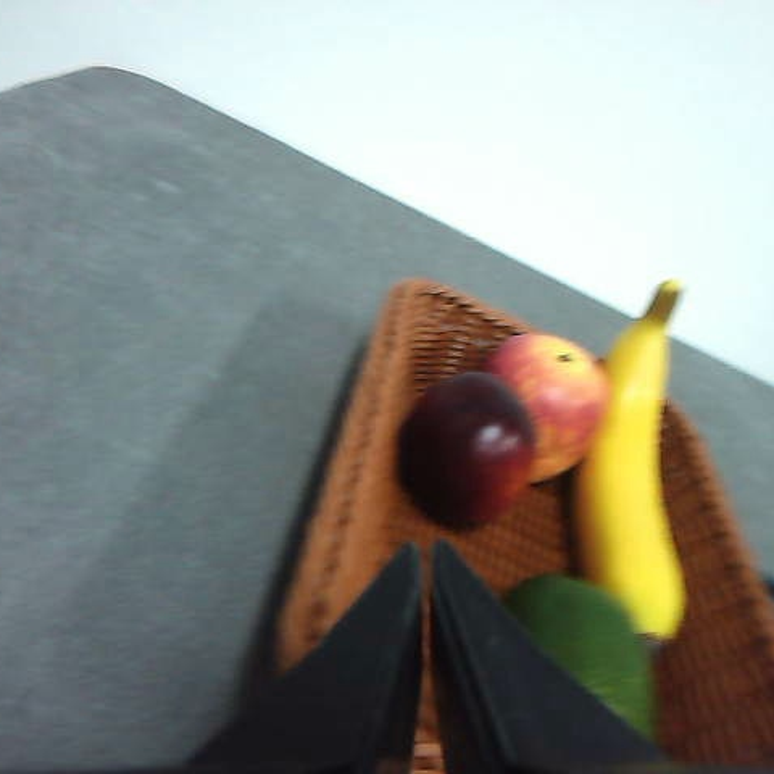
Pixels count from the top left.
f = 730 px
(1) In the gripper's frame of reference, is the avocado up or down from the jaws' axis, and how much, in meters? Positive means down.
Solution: +0.091
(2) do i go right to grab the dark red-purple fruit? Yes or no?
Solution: Yes
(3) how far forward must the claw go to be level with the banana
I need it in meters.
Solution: 0.224
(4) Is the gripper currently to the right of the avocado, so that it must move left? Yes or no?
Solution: No
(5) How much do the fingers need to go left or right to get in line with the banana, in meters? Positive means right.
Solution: +0.101
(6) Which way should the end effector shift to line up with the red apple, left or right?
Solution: right
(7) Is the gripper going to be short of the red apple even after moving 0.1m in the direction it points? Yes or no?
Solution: Yes
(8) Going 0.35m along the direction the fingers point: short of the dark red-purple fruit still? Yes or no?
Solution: No
